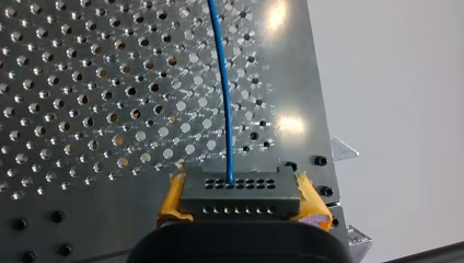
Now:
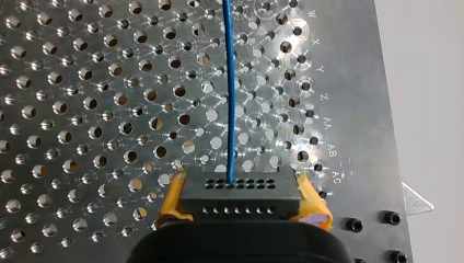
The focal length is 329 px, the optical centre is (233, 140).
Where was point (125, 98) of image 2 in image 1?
[105, 72]
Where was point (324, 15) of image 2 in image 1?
[263, 0]
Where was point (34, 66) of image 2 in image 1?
[30, 48]
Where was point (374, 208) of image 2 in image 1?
[307, 154]
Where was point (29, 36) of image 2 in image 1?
[24, 24]
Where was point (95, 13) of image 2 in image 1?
[77, 4]
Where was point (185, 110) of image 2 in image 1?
[154, 80]
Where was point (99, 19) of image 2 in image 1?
[79, 8]
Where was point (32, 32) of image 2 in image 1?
[26, 21]
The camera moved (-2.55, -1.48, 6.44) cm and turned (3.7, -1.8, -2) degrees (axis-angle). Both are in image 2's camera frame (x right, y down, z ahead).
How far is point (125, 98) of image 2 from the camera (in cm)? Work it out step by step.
Same point in image 1: (105, 72)
Lens distortion: small
Corrected for the turn = (105, 72) rotated by (-3.7, 1.8, 2) degrees = (120, 90)
Parallax in y = 90 − 98 = -8 px, too small to triangulate
Estimated depth ≈ 23.0 cm
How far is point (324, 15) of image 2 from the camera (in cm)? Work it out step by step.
Same point in image 1: (263, 0)
Lens distortion: small
Corrected for the turn = (263, 0) rotated by (-3.7, 1.8, 2) degrees = (277, 25)
Parallax in x = 277 − 324 = -47 px
Pixels from centre = 277 − 233 = 44 px
Depth = (focal length × move right − pixels from centre × move ahead) ÷ parallax = (329 × (-2.55) − 44 × 6.44) ÷ (-47) = (-838.95 − 283.36) ÷ (-47) = -1122.31 ÷ (-47) = 23.9 cm
